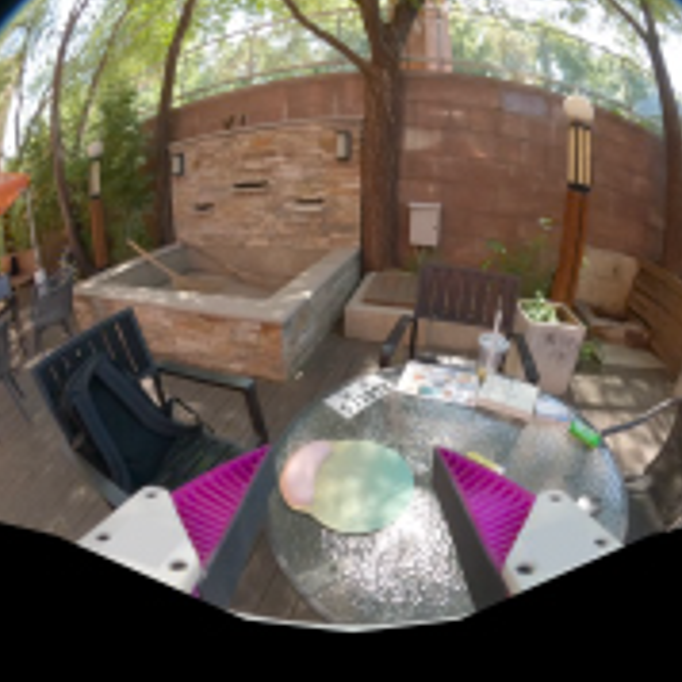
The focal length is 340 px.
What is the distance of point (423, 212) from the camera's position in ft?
10.409

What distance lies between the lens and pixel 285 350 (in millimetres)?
2039

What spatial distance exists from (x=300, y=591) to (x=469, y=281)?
138.5cm

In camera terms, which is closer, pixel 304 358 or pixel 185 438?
pixel 185 438

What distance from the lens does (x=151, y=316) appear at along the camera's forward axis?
227.3 cm

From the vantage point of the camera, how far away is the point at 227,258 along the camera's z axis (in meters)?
3.946

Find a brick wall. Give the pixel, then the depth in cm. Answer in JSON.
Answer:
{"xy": [461, 170], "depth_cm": 296.3}

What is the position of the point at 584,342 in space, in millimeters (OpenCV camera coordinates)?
(2070, 37, 2309)

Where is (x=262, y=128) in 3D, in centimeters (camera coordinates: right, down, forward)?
(-88.6, -231.7, 306.9)

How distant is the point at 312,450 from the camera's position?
645mm

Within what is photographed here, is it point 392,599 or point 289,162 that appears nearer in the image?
point 392,599

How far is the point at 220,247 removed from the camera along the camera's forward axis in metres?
3.910

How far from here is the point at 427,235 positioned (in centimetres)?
328.1

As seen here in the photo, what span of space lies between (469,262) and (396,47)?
2.473 meters

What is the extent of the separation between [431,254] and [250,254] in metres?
2.094

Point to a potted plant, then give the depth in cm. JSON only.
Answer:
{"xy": [549, 335], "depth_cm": 172.6}

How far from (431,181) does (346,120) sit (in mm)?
1082

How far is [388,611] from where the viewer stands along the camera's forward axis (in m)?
0.358

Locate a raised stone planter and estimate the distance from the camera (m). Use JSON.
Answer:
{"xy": [216, 300], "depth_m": 2.179}

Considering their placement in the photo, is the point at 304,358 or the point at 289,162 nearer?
the point at 304,358

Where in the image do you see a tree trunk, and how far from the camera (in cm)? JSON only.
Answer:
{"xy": [385, 132], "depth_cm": 271.6}
